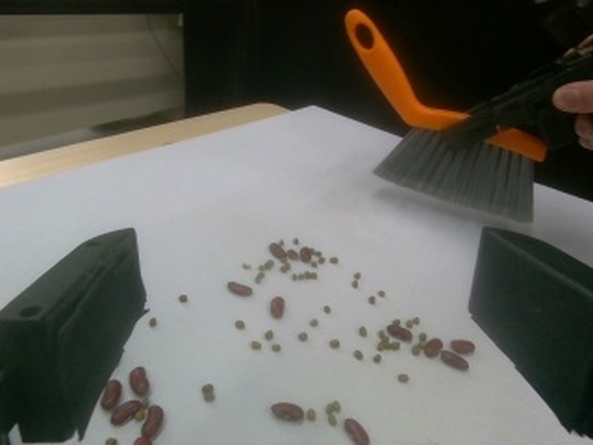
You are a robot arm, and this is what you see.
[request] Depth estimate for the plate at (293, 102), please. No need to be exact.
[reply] I can't answer that: there isn't a plate in the photo.
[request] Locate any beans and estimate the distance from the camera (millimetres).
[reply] (277, 306), 259 mm
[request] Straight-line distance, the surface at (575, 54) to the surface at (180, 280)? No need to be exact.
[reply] That's roughly 324 mm.
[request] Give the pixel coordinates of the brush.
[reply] (458, 167)
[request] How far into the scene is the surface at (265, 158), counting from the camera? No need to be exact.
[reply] Roughly 457 mm.
